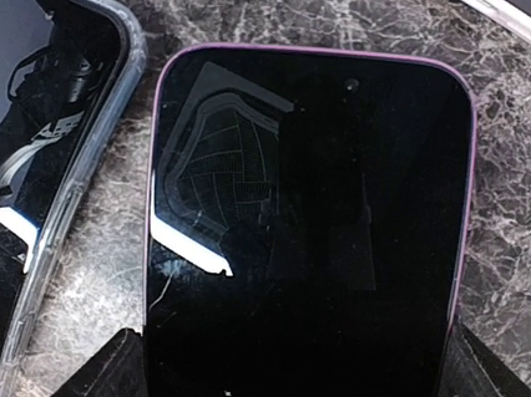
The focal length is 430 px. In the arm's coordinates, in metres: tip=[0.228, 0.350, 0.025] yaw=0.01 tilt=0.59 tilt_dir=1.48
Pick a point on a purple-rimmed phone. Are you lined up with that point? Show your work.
Purple-rimmed phone: at (307, 248)
Going straight down, the gripper lands at: (290, 353)
Error right in the image ≈ 0.003 m
Error up in the image ≈ 0.028 m
Image right, in the arm's axes = (cos(yaw), sin(yaw)) = (cos(0.01), sin(0.01)) = (1.000, 0.010)
Image up, in the arm's axes = (-sin(yaw), cos(yaw)) = (-0.010, 1.000)
Move = error right * image right + error up * image up = 0.003 * (1.000, 0.010) + 0.028 * (-0.010, 1.000) = (0.003, 0.028) m
Target = tip + move = (0.228, 0.350) + (0.003, 0.028) = (0.231, 0.378) m
Distance to move = sqrt(0.003^2 + 0.028^2) = 0.028 m
Lined up (within 0.02 m)? 0.028 >= 0.02, so no
